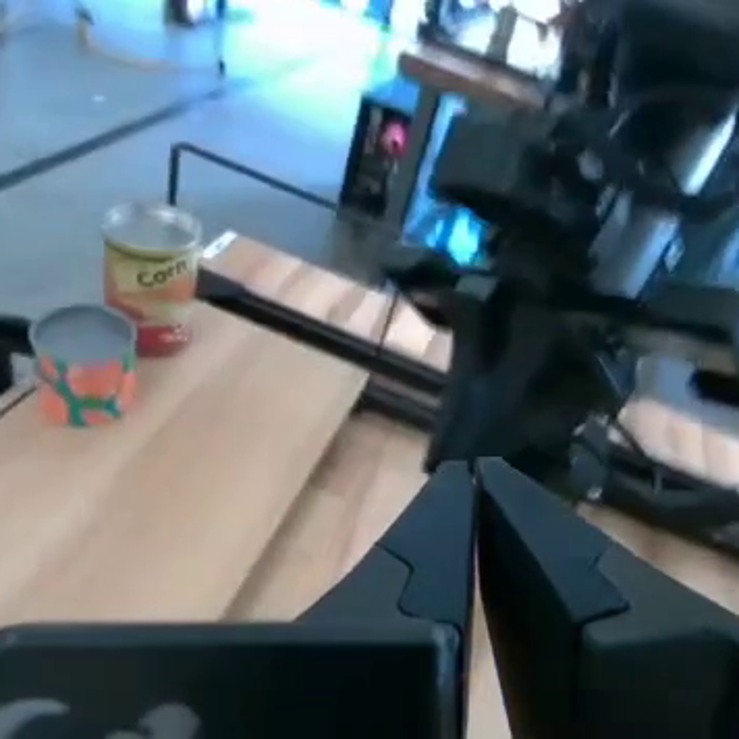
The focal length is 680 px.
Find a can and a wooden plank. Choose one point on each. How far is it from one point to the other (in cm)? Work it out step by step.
Can: pixel (150, 231), depth: about 46.9 cm
Wooden plank: pixel (104, 522), depth: about 39.9 cm
Difference across the image: about 18.8 cm
Depth difference = 46.9 - 39.9 = 7.0 cm
Distance = sqrt(difference across the image^2 + depth difference^2) = sqrt(18.8^2 + 7.0^2) = 20.1 cm
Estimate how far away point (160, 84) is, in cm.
326.1
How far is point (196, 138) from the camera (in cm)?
285.9
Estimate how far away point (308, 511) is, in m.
0.50
